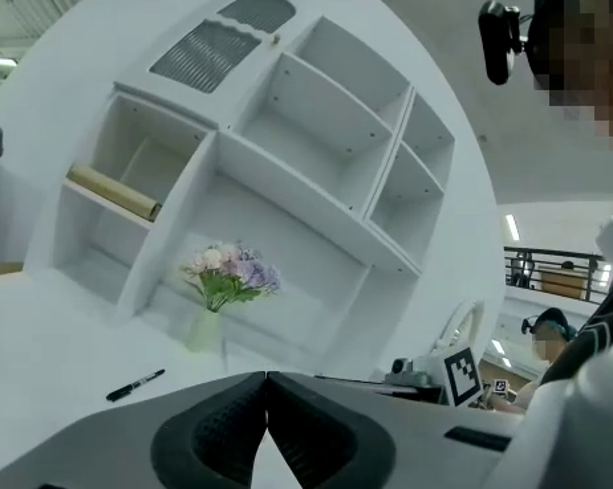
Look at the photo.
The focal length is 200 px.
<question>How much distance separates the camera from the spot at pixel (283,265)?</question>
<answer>Depth: 0.704 m.</answer>
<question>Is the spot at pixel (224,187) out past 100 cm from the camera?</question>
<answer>No.</answer>
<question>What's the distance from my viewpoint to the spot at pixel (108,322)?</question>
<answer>About 0.288 m from the camera.</answer>
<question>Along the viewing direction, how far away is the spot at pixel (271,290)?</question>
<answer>Somewhere near 0.476 m.</answer>
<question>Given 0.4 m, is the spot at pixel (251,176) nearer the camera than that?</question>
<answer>No.</answer>
